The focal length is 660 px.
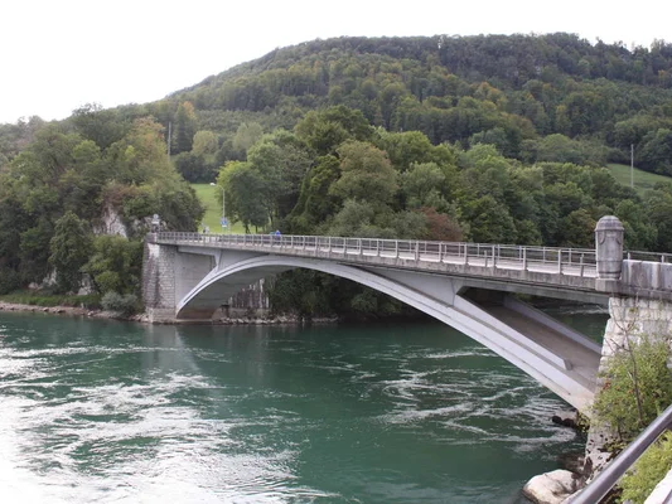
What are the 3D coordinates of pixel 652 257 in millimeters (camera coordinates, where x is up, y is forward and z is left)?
(-128, 14986, -7143)

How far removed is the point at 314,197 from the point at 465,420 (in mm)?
29360

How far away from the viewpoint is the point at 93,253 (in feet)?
160

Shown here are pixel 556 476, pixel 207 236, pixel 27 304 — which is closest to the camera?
pixel 556 476

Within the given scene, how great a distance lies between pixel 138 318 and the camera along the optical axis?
4488 centimetres

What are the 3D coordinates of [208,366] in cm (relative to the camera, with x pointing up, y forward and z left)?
(-521, 2999, 582)

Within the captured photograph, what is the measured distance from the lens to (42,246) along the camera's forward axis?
52156 mm

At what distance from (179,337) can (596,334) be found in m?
23.7

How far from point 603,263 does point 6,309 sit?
151ft

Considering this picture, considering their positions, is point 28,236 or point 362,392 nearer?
point 362,392

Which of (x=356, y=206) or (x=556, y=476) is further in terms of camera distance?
(x=356, y=206)

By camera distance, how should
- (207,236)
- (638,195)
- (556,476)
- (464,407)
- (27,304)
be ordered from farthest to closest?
(638,195) → (27,304) → (207,236) → (464,407) → (556,476)

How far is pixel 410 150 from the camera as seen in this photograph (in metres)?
55.2

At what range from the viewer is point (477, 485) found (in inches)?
602

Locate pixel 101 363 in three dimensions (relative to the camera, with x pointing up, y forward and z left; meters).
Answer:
(-5.05, 29.66, 10.62)

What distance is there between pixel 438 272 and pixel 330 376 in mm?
9332

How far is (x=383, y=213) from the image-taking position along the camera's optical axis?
4437cm

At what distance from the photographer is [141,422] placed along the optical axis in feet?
66.6

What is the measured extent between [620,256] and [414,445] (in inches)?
304

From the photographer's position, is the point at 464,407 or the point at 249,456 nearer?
the point at 249,456

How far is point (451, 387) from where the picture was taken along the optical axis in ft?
80.7

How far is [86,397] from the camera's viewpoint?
923 inches

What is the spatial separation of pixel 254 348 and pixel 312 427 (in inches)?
589
